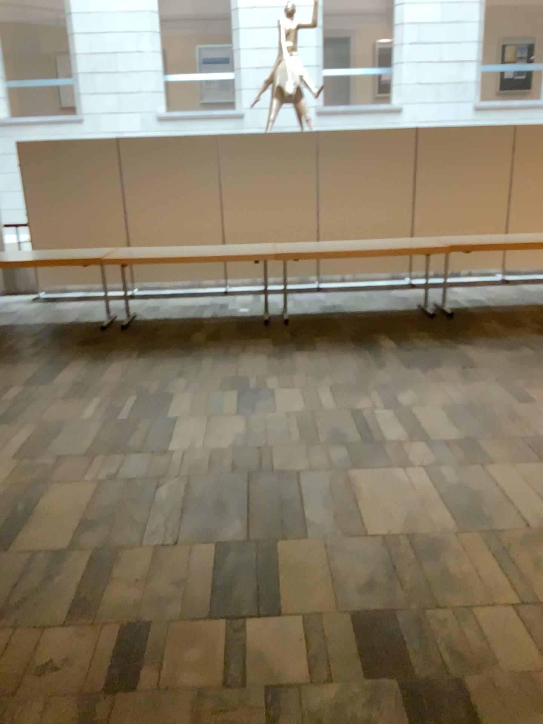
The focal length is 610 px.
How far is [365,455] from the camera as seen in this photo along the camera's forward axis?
10.9 ft

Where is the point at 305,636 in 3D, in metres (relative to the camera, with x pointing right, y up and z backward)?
(0.11, -0.93, -2.05)

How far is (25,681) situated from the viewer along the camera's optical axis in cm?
190

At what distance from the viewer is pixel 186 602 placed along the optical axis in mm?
2232

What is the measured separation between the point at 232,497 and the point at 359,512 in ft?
2.01

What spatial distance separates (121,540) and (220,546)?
44 centimetres

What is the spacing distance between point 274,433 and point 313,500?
82 cm

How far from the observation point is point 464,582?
229 cm

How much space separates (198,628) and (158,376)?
2.83 meters

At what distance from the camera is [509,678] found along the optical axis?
1.86m

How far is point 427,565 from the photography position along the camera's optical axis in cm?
239

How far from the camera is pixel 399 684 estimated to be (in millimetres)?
1851

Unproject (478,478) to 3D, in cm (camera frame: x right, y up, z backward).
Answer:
(103, -59, -304)

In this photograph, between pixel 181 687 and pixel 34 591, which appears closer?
pixel 181 687

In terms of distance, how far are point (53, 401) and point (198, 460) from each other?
1.49m

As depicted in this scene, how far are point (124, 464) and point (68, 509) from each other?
49cm

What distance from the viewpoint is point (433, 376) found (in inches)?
178

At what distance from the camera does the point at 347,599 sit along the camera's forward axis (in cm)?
222

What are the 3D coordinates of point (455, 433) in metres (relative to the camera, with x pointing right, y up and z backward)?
(1.08, -0.43, -3.57)
